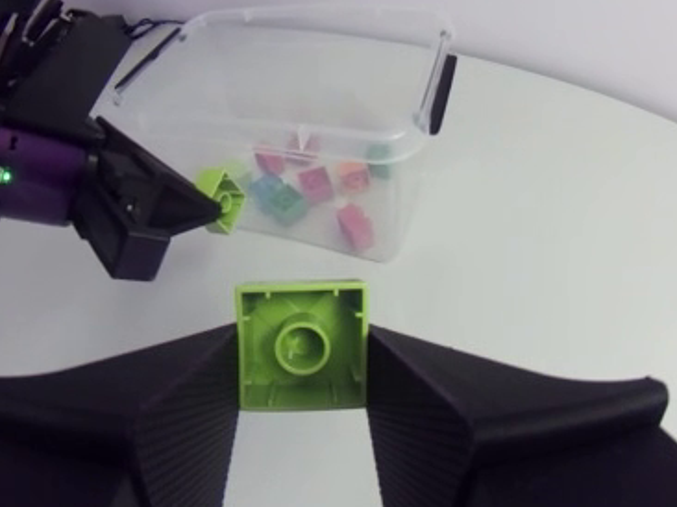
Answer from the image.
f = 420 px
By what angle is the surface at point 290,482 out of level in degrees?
0°
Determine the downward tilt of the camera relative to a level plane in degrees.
56°
